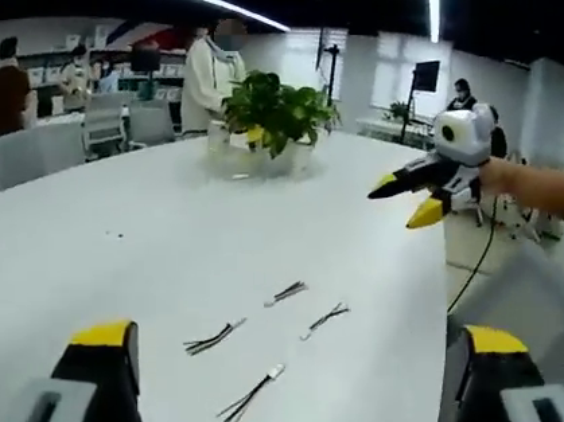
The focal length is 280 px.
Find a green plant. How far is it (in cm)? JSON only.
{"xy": [287, 112], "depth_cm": 82.7}
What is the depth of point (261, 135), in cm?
79.9
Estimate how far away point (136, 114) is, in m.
2.368
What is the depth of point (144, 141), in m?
2.493
